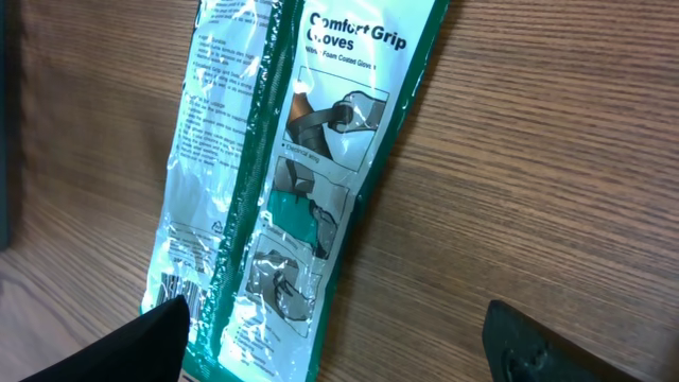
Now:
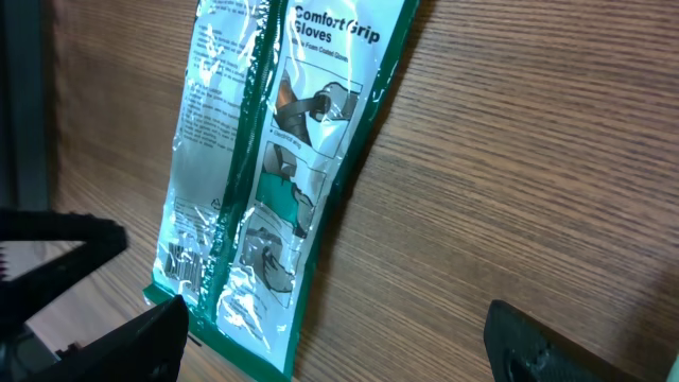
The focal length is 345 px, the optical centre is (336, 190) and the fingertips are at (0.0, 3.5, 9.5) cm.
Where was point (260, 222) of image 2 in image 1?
[271, 245]
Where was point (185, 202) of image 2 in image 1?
[181, 226]
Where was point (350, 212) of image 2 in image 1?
[373, 229]
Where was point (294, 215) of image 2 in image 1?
[313, 235]
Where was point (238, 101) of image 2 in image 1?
[244, 114]
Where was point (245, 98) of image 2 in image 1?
[253, 110]
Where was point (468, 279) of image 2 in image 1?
[507, 293]
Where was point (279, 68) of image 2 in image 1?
[292, 78]
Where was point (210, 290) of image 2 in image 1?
[211, 323]
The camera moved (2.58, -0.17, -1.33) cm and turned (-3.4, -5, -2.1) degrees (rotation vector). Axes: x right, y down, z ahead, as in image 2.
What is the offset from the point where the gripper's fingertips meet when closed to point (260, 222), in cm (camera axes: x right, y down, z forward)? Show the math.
In image 1: (271, 245)
Lens distortion: small
Corrected for the turn = (271, 245) rotated by (3.4, 5, 2.1) degrees = (301, 222)
Disparity in x = 301 - 260 = 41 px
Pixels from centre = 301 - 336 = -35 px
Depth = (focal length * move right - pixels from centre * move ahead) / disparity = (345 * 2.58 - (-35) * (-1.33)) / 41 = (890.1 - 46.55) / 41 = 843.55 / 41 = 20.6 cm
Right of the camera = (x - centre x) * depth / focal length = (260 - 336) * 20.6 / 345 = -4.5 cm
Down from the camera = (y - centre y) * depth / focal length = (222 - 190) * 20.6 / 345 = 1.9 cm
From the fingertips = (right, down, depth) - fingertips = (-4.5, 1.9, 20.6) - (0.0, 3.5, 9.5) = (-4.5, -1.6, 11.1) cm
Would the fingertips close on that exact spot? no
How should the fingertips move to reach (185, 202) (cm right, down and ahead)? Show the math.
In image 1: (181, 226)
Lens distortion: small
Corrected for the turn = (181, 226) rotated by (3.4, 5, 2.1) degrees = (216, 200)
Disparity in x = 216 - 185 = 31 px
Pixels from centre = 216 - 336 = -120 px
Depth = (focal length * move right - pixels from centre * move ahead) / disparity = (345 * 2.58 - (-120) * (-1.33)) / 31 = (890.1 - 159.6) / 31 = 730.5 / 31 = 23.6 cm
Right of the camera = (x - centre x) * depth / focal length = (185 - 336) * 23.6 / 345 = -10.3 cm
Down from the camera = (y - centre y) * depth / focal length = (202 - 190) * 23.6 / 345 = 0.8 cm
From the fingertips = (right, down, depth) - fingertips = (-10.3, 0.8, 23.6) - (0.0, 3.5, 9.5) = (-10.3, -2.7, 14.1) cm
Would the fingertips close on that exact spot? no
